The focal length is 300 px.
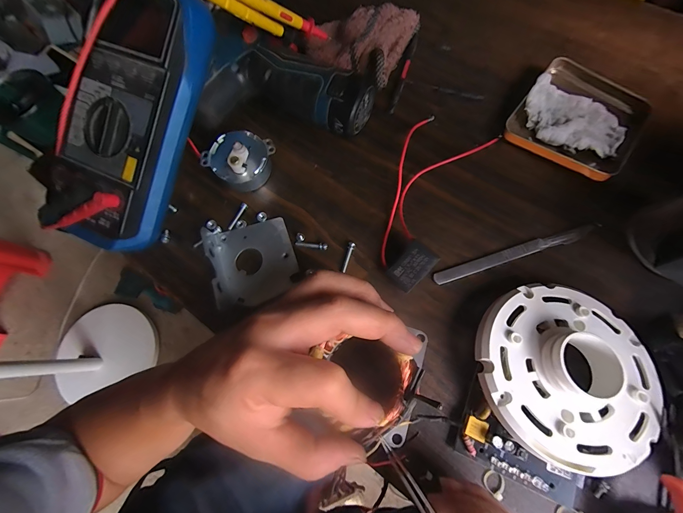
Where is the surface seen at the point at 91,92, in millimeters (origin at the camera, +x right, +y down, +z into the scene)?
(-187, -123, 222)

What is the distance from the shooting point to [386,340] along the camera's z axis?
0.539 feet

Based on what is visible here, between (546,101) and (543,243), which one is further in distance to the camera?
(546,101)

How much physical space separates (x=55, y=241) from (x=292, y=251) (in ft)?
4.44

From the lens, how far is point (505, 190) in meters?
0.26

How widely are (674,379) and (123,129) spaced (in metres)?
0.42

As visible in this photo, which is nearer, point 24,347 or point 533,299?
point 533,299

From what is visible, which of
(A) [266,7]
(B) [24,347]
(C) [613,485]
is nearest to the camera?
(C) [613,485]

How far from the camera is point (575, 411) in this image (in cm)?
18.5

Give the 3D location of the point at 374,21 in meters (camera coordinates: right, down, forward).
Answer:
(0.032, -0.225, 0.286)

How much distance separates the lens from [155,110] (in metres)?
0.21

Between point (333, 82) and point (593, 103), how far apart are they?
23.7 cm

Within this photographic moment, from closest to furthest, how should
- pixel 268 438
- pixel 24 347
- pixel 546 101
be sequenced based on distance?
pixel 268 438, pixel 546 101, pixel 24 347

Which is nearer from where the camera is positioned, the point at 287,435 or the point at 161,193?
the point at 287,435

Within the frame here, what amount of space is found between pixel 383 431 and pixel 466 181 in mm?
211

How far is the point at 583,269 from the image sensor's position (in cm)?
23.3

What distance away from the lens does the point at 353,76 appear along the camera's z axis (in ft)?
0.81

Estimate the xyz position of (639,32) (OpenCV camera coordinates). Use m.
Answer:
(0.304, -0.229, 0.304)

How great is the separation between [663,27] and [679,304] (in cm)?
29.5

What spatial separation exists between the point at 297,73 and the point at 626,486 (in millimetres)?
377

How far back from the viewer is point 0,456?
221 mm

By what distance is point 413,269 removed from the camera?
22.3cm

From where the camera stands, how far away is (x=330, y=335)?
0.538 feet
